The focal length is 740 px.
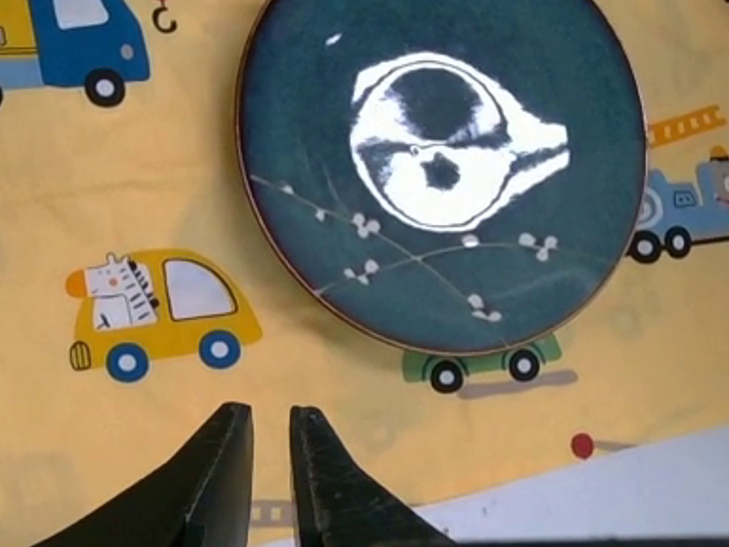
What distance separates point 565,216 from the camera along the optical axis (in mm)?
393

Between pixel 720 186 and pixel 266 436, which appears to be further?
pixel 720 186

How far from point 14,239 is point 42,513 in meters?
0.122

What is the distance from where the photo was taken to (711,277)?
438 millimetres

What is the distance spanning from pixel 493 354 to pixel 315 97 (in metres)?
0.157

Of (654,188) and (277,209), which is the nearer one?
(277,209)

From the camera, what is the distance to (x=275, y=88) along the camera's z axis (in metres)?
0.347

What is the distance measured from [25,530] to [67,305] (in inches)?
3.97

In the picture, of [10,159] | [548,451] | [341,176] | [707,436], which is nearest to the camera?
[10,159]

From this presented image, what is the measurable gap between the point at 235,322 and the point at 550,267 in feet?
0.526

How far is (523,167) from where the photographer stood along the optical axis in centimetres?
39.4

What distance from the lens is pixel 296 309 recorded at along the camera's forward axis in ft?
1.161

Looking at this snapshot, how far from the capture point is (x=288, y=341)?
13.82 inches

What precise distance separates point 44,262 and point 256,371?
4.25 inches

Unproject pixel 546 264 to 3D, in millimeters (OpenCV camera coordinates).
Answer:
(91, -4, 385)

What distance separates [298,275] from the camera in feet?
1.086

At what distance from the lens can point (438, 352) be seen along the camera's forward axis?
34.9cm

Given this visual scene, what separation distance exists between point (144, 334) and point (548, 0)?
261 millimetres

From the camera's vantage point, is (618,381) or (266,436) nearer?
(266,436)

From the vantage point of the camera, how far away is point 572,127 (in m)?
0.399

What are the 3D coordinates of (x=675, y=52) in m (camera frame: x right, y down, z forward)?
(0.174, -0.124, 0.446)

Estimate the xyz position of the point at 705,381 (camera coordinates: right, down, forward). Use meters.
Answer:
(0.191, 0.061, 0.430)

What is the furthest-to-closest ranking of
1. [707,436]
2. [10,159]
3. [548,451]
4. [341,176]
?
[707,436] > [548,451] > [341,176] > [10,159]
